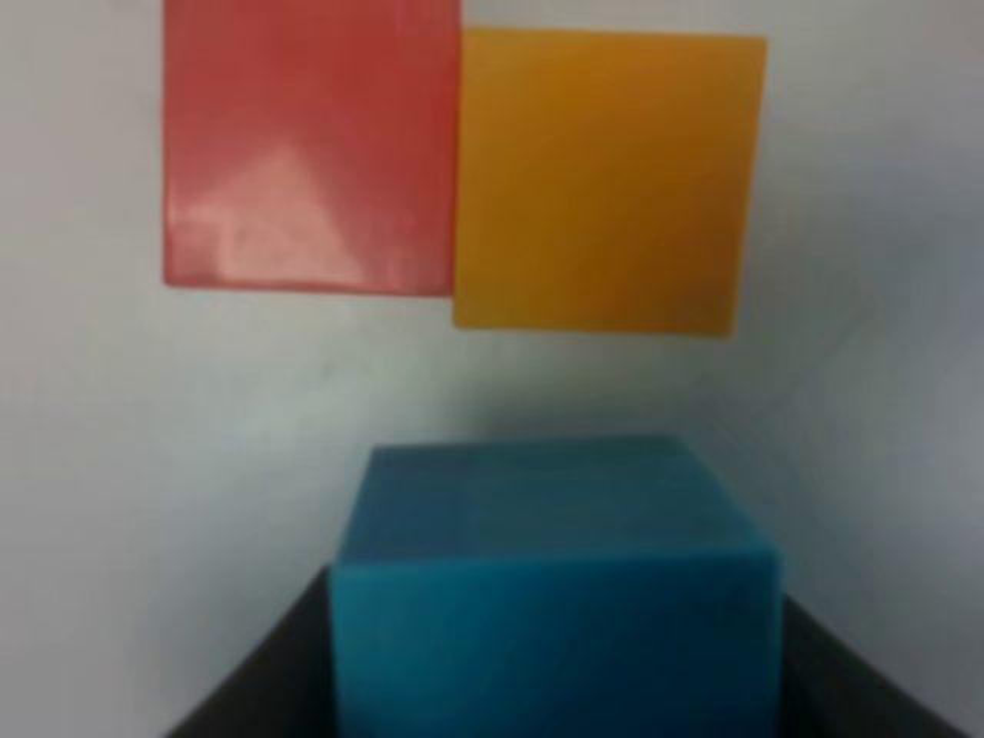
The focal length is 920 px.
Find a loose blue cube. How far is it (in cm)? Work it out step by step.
Location: (552, 608)
Edge pixels: (331, 587), (780, 587)
Apparent size = 780 - 331 = 449 px
Actual size ≈ 4.6 cm
Depth = focal length * actual size / apparent size = 920 * 4.6 / 449 = 9.4 cm
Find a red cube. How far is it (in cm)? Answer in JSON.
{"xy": [306, 145], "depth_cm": 12.8}
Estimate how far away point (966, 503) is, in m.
0.173
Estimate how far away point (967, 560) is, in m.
0.174
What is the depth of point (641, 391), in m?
0.171
